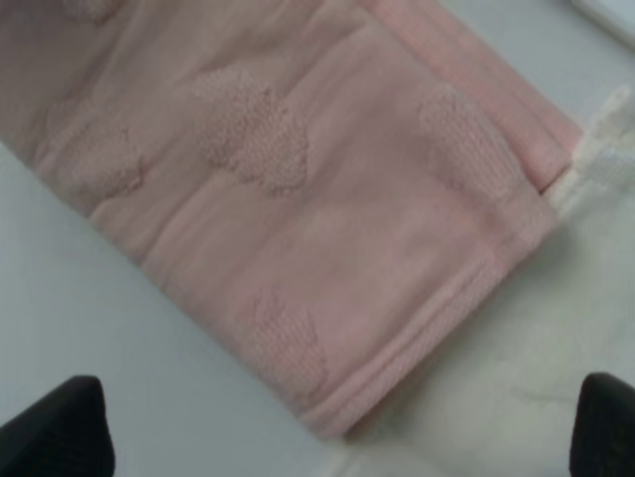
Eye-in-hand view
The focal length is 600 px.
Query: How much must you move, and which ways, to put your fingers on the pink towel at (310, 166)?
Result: left by 0.6 cm; up by 2.9 cm; forward by 6.6 cm
